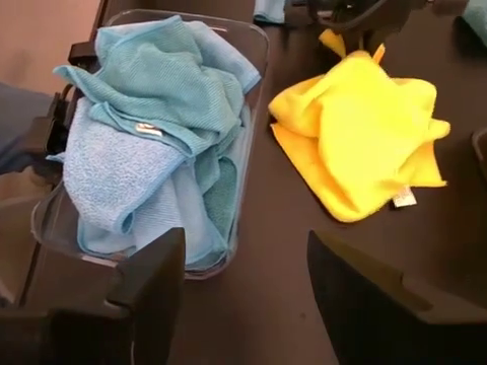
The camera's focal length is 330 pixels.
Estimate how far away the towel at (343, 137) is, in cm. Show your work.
Actual size ≈ 17.4 cm
Edges: (297, 171), (423, 80)
Apparent size = √((423 - 297)² + (171 - 80)²) = 155 px
Distance from the camera = focal length · actual size / apparent size = 330 · 17.4 / 155 = 37.0 cm
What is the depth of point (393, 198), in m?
0.370
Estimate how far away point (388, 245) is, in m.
0.356
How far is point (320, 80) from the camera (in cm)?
38.5
